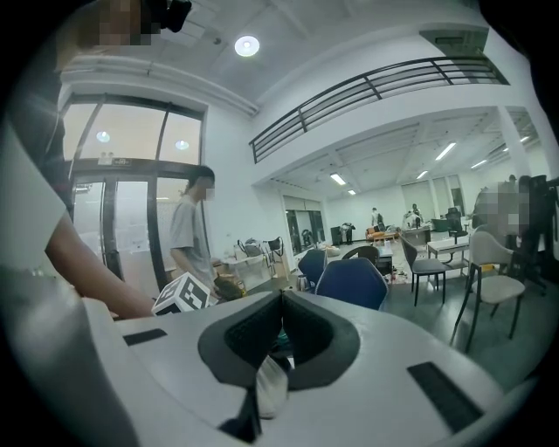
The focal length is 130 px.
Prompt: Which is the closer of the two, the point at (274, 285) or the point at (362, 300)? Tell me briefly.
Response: Should be the point at (362, 300).

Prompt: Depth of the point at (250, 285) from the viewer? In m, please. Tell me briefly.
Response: That's 2.93 m.

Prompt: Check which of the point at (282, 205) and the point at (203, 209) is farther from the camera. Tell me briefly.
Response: That's the point at (282, 205).

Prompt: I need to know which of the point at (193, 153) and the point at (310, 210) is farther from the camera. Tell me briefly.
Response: The point at (310, 210), it's more distant.

